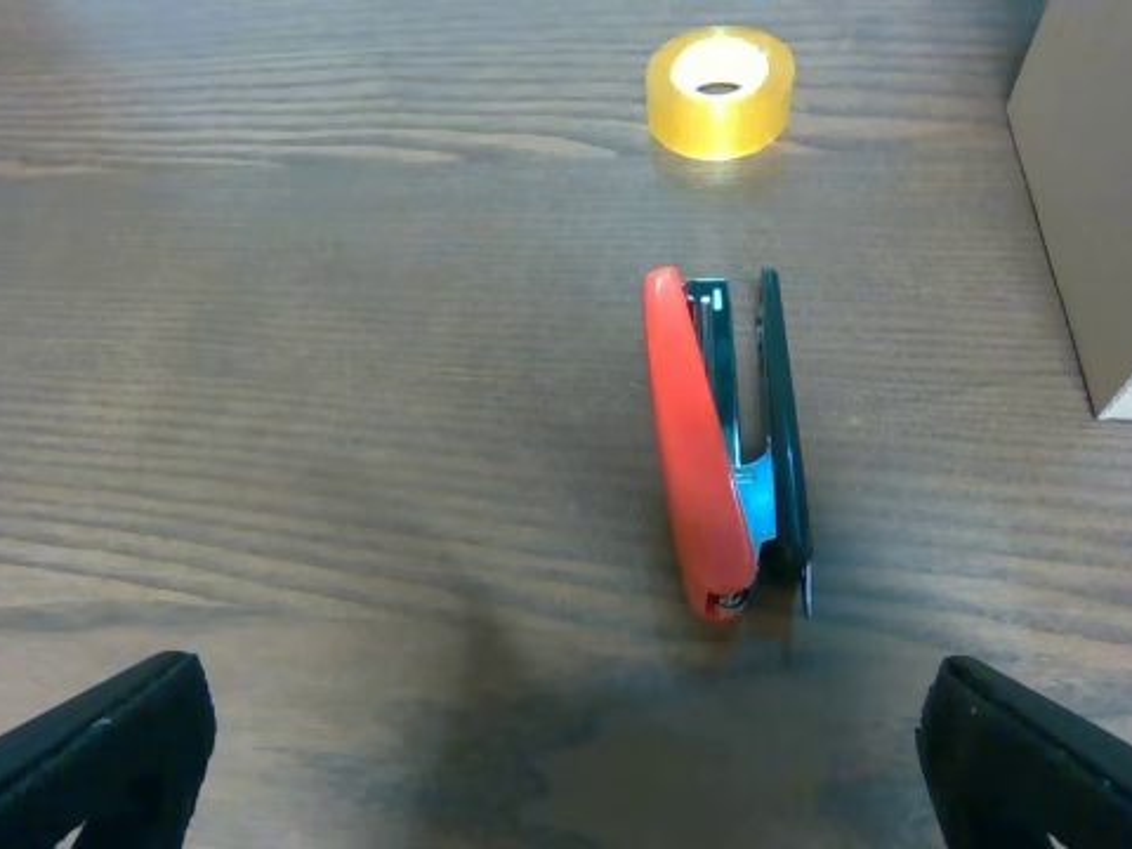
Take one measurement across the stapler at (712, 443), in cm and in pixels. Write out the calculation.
Physical span ≈ 3.6 cm
Opposite edges: (658, 451), (798, 432)
Span in the image = √((798 − 658)² + (451 − 432)²) = 141 px
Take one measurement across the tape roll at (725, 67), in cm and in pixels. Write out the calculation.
Physical span ≈ 5.0 cm
Opposite edges: (647, 93), (791, 93)
Span in the image = 791 − 647 = 144 px
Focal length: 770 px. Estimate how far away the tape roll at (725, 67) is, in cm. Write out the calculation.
Distance = focal length × physical span ÷ span in the image = 770 × 5.0 ÷ 144 = 26.7 cm
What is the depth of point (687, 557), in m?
0.18
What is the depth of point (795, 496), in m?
0.19
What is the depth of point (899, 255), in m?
0.24
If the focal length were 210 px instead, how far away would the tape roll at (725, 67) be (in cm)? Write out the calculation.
Distance = focal length × physical span ÷ span in the image = 210 × 5.0 ÷ 144 = 7.3 cm
